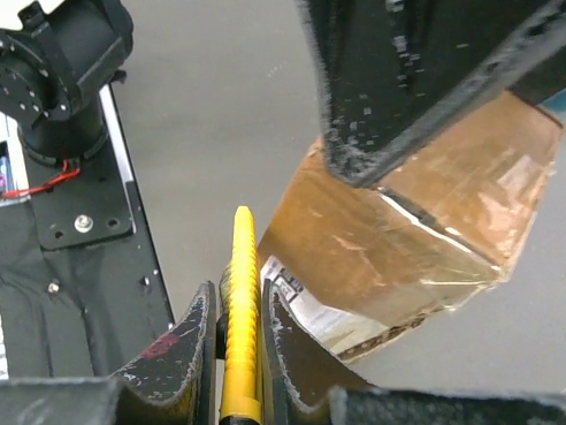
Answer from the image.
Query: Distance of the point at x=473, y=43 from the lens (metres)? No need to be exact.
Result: 0.07 metres
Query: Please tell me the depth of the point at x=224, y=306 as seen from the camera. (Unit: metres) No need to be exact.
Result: 0.13 metres
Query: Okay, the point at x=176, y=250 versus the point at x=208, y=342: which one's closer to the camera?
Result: the point at x=208, y=342
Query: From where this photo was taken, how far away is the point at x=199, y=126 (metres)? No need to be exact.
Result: 0.41 metres
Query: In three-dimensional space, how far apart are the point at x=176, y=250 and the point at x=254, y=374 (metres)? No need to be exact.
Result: 0.26 metres
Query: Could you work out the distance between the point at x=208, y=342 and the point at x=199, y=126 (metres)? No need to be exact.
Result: 0.34 metres
